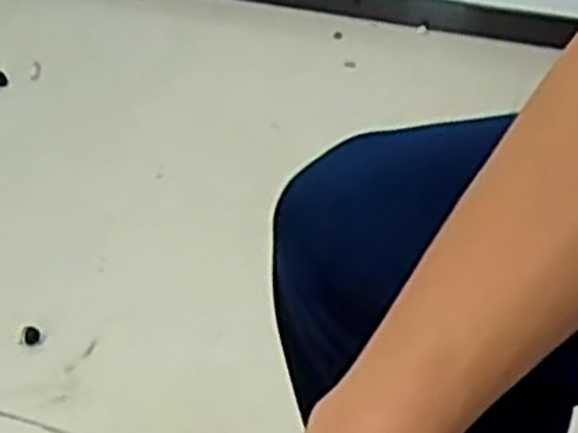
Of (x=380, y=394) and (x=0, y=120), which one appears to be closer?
(x=380, y=394)

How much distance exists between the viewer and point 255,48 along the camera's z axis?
1.322 meters

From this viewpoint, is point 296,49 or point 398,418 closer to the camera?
point 398,418

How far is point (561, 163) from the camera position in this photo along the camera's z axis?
321mm

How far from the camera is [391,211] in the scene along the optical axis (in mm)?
424

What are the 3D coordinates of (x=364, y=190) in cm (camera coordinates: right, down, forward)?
(3.5, -1.2, 42.9)

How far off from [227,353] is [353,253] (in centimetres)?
56.6

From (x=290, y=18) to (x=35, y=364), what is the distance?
2.091 feet

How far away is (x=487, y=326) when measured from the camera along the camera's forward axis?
0.327 m

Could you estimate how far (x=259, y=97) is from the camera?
1.292 meters

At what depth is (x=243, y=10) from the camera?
4.450 ft

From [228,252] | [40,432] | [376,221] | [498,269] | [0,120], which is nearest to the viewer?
[498,269]

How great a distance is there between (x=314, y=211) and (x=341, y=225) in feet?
0.051

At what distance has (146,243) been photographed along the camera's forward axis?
1111mm

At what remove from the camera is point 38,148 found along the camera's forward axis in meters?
1.196

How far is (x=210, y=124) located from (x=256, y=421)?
485 mm

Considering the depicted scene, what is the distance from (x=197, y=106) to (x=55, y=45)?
230 millimetres

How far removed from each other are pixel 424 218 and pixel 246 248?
2.280 ft

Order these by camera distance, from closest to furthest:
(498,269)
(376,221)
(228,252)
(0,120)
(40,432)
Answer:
(498,269) < (376,221) < (40,432) < (228,252) < (0,120)

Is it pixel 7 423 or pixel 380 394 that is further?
pixel 7 423

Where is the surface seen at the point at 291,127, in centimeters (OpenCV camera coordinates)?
(0.4, -12.2, 128.1)

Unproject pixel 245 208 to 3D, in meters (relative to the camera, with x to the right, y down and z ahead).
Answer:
(-0.054, -0.009, 1.137)

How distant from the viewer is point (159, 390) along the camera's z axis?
93.5 cm
